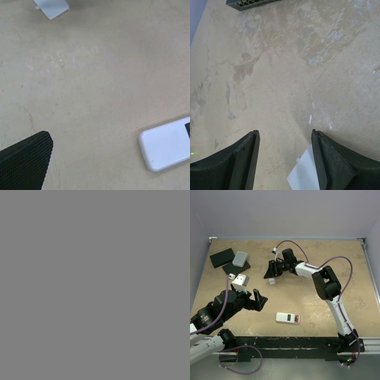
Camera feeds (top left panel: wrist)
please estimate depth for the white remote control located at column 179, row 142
371 millimeters.

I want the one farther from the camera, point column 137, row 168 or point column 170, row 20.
Point column 170, row 20.

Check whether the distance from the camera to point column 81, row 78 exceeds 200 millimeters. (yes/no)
Yes.

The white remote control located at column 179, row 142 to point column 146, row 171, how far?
57 millimeters.

